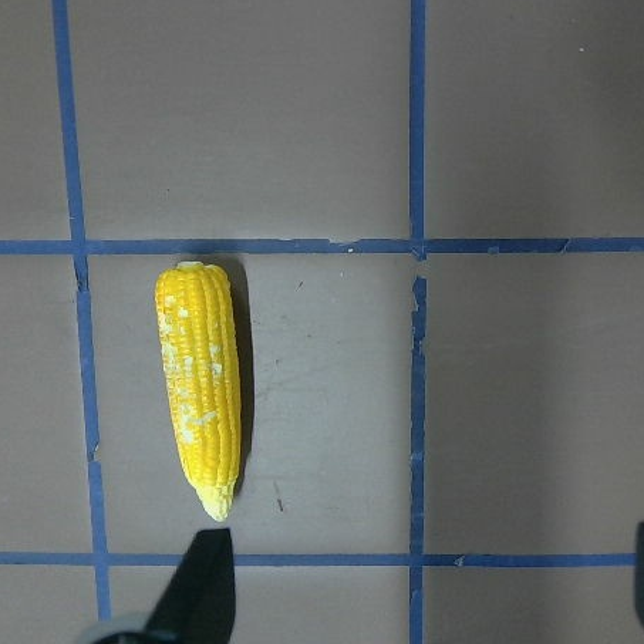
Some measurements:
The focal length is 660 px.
[request] Estimate the distance between the fingertips and the yellow corn cob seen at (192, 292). Roughly is fine.
[reply] 32 centimetres
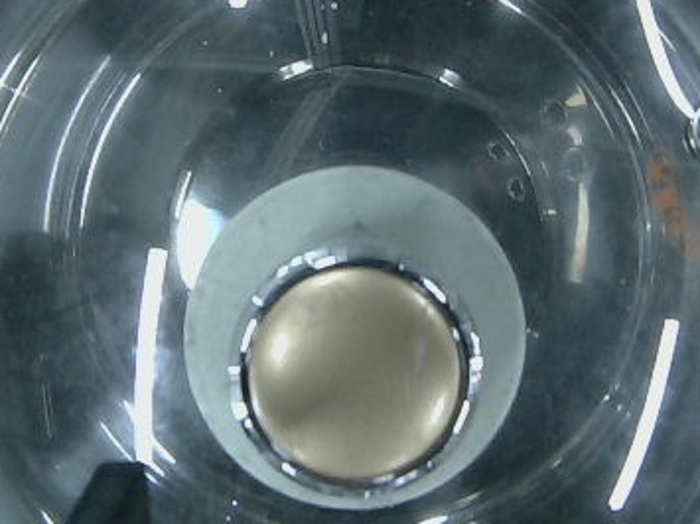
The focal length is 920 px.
[request] Estimate the distance between the fingertips and the lid seen at (363, 170). Roughly is fine.
[reply] 6 centimetres
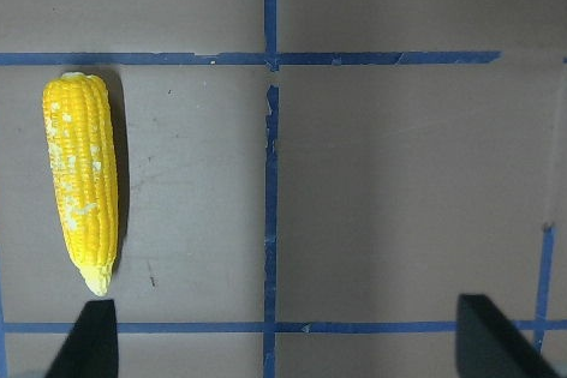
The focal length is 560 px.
[request] Estimate the distance between the fingertips and the yellow corn cob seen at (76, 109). Roughly is fine.
[reply] 31 centimetres
